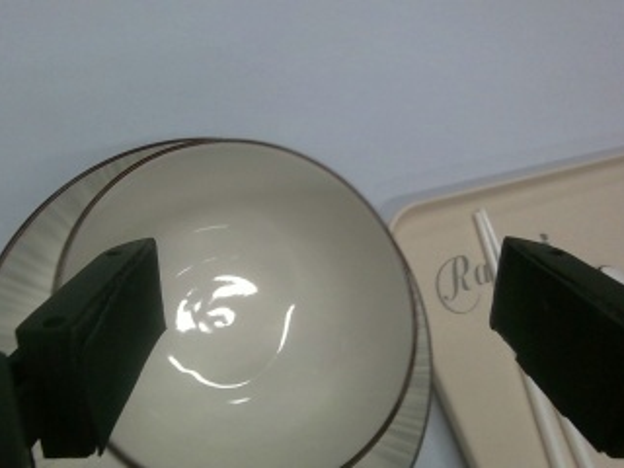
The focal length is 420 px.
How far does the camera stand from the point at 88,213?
0.414 feet

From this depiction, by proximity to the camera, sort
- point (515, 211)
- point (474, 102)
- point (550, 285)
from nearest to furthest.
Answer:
point (550, 285) < point (515, 211) < point (474, 102)

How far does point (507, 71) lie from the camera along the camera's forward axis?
1.138 feet

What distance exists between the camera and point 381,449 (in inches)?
6.99

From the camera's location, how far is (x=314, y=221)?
17.2 centimetres

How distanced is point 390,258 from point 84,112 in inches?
6.88

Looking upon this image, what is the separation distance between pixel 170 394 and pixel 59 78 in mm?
173

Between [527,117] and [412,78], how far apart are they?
9.9 cm

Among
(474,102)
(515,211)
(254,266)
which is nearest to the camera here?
(254,266)

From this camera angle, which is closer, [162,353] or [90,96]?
[162,353]

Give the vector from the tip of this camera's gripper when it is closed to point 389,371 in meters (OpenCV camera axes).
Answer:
(0.023, 0.040, 0.031)

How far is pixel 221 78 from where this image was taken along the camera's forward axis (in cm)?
25.0

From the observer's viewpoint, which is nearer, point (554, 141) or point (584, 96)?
point (554, 141)

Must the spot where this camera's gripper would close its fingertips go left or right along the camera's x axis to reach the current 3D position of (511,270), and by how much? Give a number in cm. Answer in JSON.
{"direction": "right", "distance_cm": 3.9}

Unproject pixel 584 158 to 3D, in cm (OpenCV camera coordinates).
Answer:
(20.8, -5.8, 33.7)

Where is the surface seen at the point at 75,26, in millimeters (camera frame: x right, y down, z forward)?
(-135, -118, 229)

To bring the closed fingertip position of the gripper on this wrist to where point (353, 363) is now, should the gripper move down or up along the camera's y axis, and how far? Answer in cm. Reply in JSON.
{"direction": "down", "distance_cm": 4.2}

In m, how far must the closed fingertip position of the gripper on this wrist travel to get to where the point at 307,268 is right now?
0.07

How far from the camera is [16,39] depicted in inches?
8.44

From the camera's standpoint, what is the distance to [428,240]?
0.825 ft

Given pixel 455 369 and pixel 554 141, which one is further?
pixel 554 141

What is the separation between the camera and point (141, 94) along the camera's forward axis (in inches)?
8.97

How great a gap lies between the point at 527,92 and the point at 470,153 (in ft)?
0.32

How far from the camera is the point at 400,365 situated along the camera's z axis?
5.58 inches

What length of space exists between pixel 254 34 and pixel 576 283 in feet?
0.83

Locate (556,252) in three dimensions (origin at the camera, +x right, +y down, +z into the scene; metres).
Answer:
(0.050, 0.004, 0.089)

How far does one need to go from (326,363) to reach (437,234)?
0.12m
